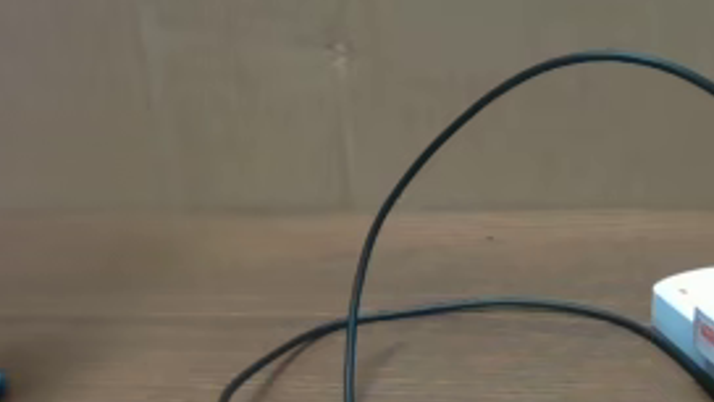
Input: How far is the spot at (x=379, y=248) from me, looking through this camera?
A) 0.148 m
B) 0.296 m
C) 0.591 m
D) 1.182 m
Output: C
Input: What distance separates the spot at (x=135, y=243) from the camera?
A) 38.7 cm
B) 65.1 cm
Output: B
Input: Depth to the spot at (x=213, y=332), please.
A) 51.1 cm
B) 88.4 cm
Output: A
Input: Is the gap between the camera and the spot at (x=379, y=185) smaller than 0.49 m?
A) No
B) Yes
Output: A
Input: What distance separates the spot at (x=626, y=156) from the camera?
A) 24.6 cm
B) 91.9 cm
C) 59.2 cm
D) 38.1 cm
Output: C
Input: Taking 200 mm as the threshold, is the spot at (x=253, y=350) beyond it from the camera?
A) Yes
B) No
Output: A
